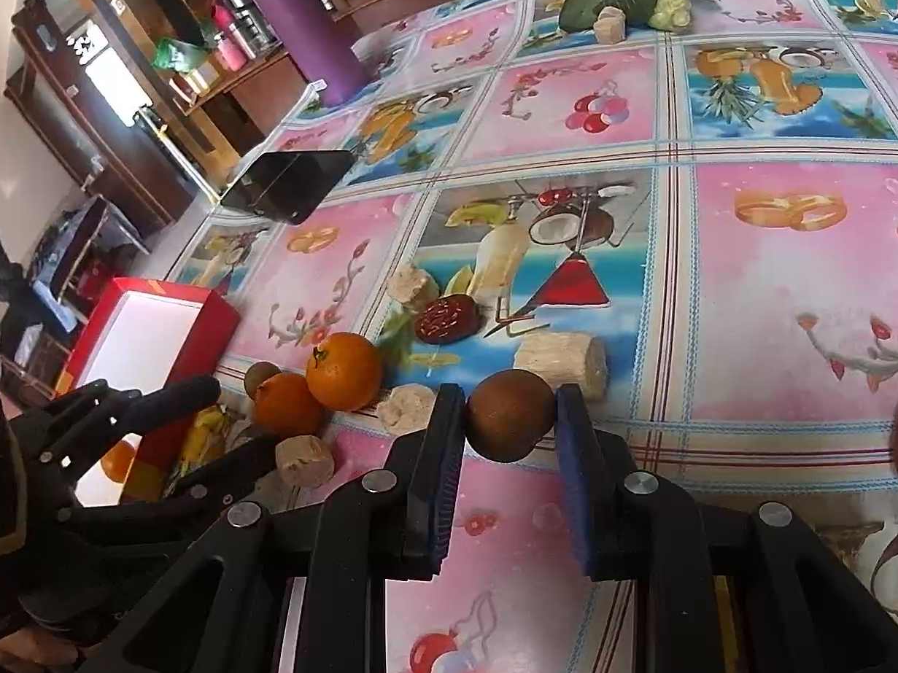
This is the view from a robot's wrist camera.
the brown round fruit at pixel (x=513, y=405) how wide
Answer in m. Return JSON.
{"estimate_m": 0.026}
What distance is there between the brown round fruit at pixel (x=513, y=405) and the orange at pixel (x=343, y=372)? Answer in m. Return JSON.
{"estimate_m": 0.091}
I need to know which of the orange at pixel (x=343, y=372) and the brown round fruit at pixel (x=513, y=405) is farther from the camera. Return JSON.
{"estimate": "orange"}
